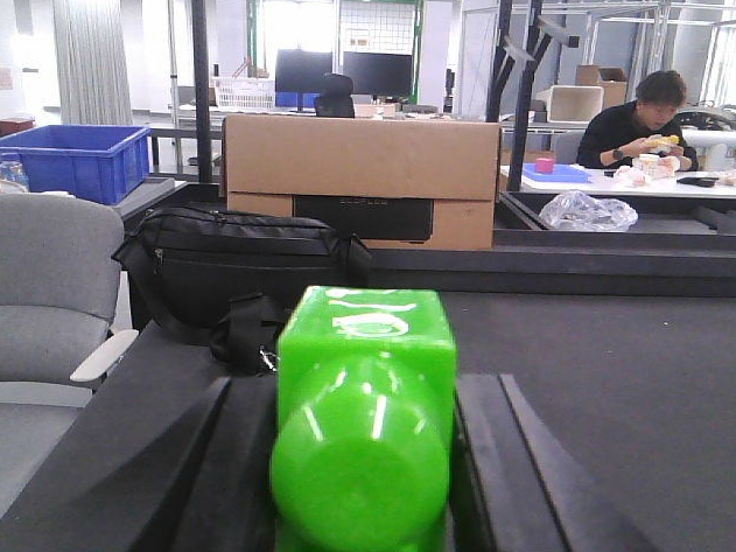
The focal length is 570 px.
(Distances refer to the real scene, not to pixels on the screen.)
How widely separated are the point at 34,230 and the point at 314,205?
2.049 ft

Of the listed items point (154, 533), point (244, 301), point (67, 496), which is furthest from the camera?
point (244, 301)

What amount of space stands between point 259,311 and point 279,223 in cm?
14.5

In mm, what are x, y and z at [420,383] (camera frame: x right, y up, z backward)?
(8, -17, -90)

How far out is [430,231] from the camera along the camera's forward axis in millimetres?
1019

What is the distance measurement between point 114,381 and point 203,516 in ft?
2.284

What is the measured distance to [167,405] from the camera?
2.135ft

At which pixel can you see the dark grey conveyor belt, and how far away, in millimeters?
[601,369], 778 millimeters

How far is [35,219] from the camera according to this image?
1.181 metres

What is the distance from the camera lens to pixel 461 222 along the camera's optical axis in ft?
3.333

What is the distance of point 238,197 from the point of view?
0.998 m

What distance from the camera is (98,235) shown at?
118.3 centimetres

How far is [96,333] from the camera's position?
1.154 m

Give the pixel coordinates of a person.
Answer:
(642,118)

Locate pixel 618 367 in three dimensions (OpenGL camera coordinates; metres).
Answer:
(0.332, -0.120, -0.784)

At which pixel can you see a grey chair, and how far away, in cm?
[47, 299], 118.2 cm

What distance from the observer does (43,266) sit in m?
1.180

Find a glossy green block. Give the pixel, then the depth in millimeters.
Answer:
(365, 347), 92 millimeters

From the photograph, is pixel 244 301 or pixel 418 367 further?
pixel 244 301

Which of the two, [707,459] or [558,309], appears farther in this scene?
[558,309]

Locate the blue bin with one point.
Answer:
(70, 159)

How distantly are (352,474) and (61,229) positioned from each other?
4.180 ft
